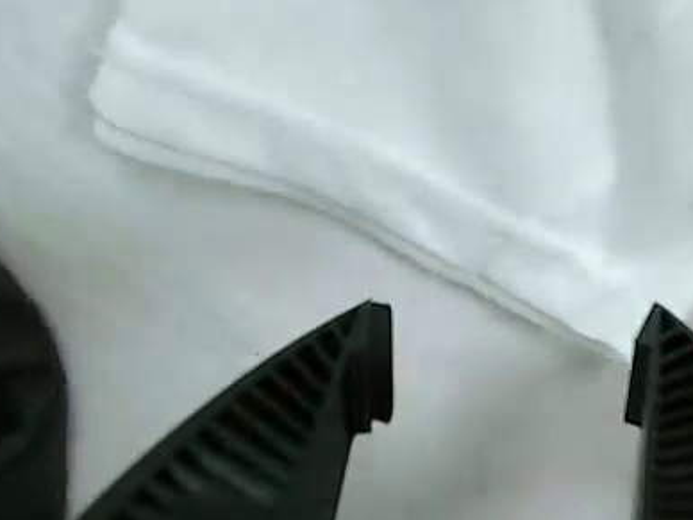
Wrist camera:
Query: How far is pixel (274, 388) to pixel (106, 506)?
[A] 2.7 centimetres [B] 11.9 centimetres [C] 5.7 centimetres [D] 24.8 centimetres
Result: A
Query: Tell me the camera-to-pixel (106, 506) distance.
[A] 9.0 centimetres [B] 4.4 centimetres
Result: A
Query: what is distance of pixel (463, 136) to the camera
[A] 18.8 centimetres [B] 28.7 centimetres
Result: A
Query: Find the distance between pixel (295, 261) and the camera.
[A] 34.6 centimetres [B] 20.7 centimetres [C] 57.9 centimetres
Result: B
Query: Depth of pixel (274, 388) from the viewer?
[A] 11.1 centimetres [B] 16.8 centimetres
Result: A
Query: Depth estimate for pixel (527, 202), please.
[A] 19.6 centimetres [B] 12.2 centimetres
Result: A
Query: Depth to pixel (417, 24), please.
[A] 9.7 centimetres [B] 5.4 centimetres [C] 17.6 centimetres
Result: C
